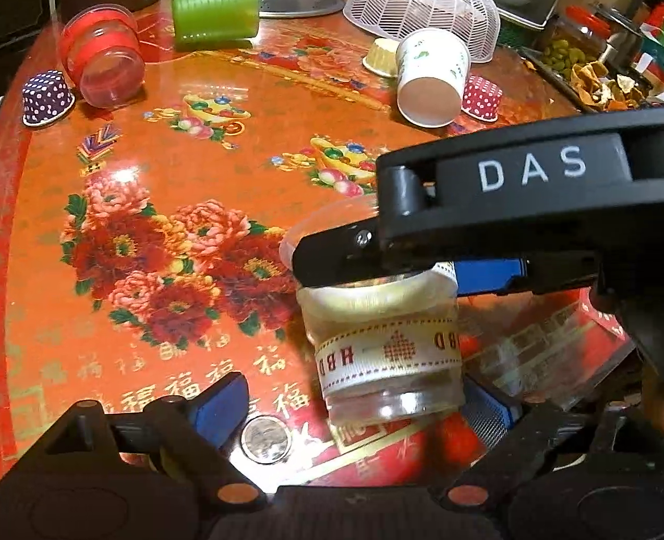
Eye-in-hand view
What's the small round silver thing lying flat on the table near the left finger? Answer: a coin
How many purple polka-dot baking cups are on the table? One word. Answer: One
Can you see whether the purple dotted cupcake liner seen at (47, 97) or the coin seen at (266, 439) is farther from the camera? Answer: The purple dotted cupcake liner.
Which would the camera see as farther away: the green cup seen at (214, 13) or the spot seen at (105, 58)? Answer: The green cup.
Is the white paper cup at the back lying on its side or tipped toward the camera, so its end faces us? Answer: Yes, its round end faces the camera.
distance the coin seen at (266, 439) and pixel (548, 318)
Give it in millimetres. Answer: 186 millimetres.
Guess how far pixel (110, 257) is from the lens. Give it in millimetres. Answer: 186 millimetres.
